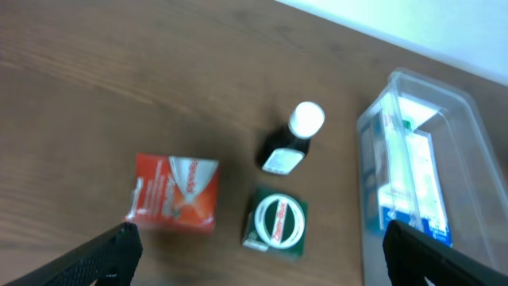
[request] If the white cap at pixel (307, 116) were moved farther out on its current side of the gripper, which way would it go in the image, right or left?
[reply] right
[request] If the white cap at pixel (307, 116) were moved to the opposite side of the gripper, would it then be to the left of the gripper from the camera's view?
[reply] yes
